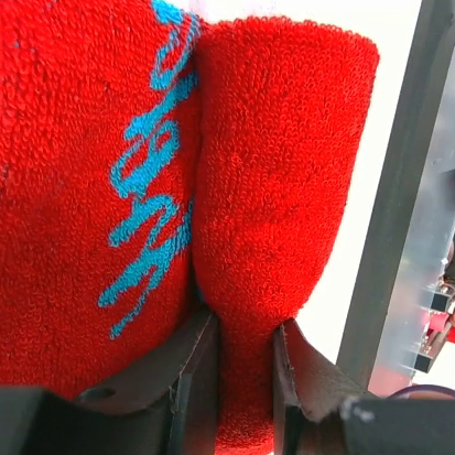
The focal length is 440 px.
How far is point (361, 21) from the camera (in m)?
0.216
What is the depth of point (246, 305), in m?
0.127
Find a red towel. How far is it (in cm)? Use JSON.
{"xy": [288, 85], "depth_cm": 10.7}
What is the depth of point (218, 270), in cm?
12.6
